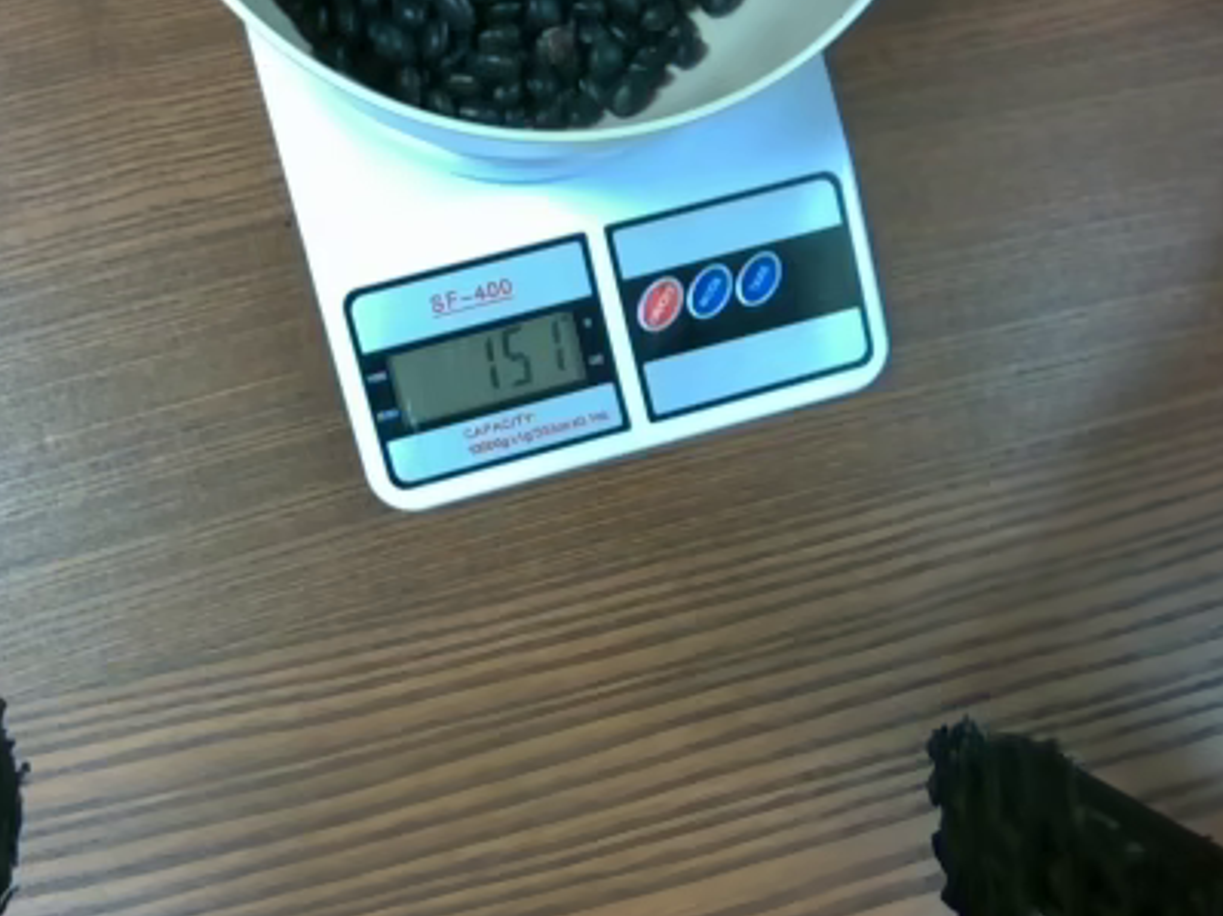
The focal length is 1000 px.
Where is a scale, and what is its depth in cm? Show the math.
Location: (577, 317)
Edges: (315, 280), (843, 143)
Size in pixels = √((843 − 315)² + (280 − 143)²) = 545 px
Real size ≈ 15.0 cm
Depth = focal length × real size / size in pixels = 1000 × 15.0 / 545 = 27.5 cm
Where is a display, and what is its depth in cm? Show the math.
Location: (504, 363)
Edges: (396, 393), (576, 344)
Size in pixels = √((576 − 396)² + (393 − 344)²) = 187 px
Real size ≈ 5.1 cm
Depth = focal length × real size / size in pixels = 1000 × 5.1 / 187 = 27.3 cm
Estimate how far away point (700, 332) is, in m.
0.276
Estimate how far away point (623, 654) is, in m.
0.291
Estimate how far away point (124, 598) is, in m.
0.279
